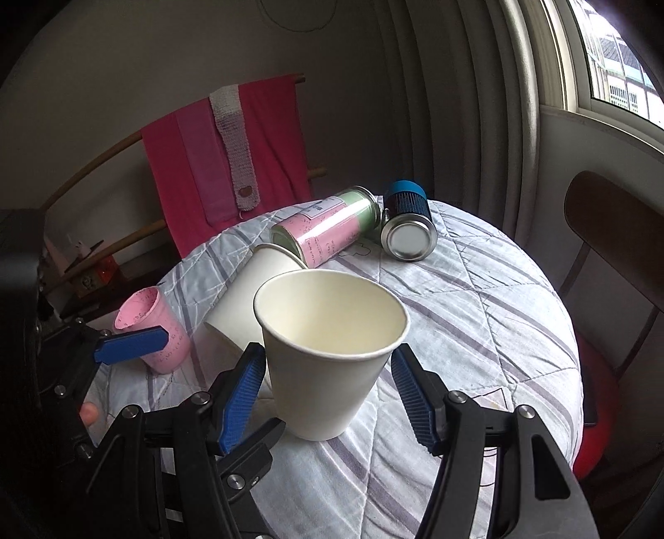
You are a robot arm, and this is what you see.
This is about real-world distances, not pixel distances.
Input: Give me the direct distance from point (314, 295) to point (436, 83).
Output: 1.019 meters
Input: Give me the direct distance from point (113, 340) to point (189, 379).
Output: 0.103 meters
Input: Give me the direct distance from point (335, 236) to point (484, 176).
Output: 0.674 meters
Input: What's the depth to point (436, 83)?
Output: 0.677 meters
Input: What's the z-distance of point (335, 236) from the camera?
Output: 0.292 meters
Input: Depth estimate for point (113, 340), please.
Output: 0.114 meters
